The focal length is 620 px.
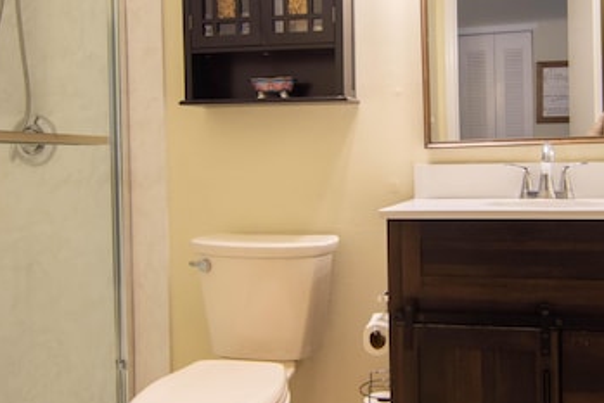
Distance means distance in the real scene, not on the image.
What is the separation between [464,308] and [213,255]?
79cm

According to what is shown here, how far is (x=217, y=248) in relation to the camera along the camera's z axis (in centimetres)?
186

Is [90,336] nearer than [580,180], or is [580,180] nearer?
[580,180]

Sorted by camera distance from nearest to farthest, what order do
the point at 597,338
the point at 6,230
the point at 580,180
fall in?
the point at 597,338 < the point at 580,180 < the point at 6,230

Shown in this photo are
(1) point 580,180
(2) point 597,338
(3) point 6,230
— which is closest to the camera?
(2) point 597,338

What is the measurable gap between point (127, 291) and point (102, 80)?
2.33ft

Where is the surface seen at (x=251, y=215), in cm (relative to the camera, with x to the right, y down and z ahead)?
(-16, 4, 207)

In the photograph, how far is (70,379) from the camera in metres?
2.09

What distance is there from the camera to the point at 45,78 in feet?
6.61

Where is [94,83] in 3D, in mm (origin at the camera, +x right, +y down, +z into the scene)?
(-667, -388, 2101)

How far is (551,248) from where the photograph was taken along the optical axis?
133cm

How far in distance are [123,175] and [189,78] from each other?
1.39 ft

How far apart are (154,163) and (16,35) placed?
558mm

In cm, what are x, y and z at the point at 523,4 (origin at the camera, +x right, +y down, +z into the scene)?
(66, -59, 175)

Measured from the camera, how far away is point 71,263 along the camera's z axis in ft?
6.90

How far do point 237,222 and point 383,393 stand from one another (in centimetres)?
71

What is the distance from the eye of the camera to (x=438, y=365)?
4.66 feet

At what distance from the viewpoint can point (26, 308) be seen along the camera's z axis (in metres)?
2.05

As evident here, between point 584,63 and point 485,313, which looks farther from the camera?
point 584,63

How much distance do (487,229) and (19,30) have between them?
1495mm

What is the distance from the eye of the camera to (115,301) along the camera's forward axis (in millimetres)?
2182

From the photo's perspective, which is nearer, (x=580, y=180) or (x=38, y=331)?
(x=580, y=180)

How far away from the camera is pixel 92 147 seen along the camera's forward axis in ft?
6.89
